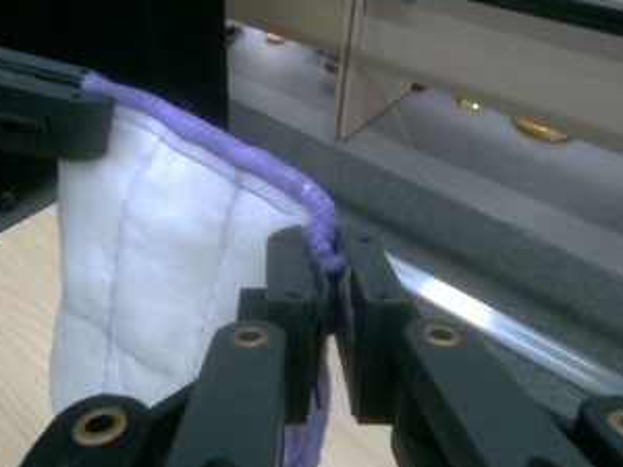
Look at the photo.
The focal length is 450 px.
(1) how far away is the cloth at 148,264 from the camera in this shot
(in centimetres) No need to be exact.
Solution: 16 cm
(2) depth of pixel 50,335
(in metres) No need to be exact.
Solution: 0.44 m
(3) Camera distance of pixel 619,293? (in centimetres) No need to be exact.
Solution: 136 cm
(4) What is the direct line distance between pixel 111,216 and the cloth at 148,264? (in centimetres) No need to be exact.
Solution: 2 cm
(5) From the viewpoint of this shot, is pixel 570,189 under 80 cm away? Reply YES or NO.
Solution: NO
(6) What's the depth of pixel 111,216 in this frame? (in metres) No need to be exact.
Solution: 0.16 m
